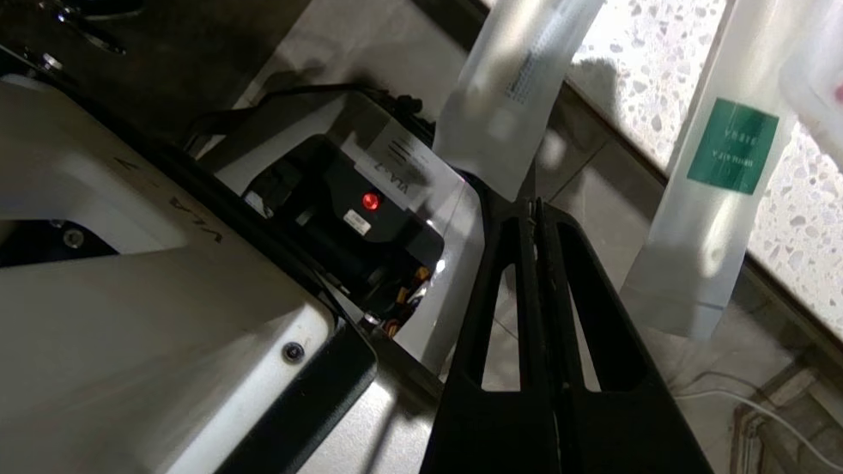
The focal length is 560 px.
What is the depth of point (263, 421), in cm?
28.5
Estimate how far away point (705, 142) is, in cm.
18.9
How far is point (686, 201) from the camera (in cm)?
19.7
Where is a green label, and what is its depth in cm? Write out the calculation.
Pixel: (736, 140)
Endpoints: (720, 187), (746, 107)
Size in pixels = √((746 - 720)² + (187 - 107)²) = 84 px
Real size ≈ 2.8 cm
Distance from the camera = focal length × real size / size in pixels = 560 × 2.8 / 84 = 18.7 cm
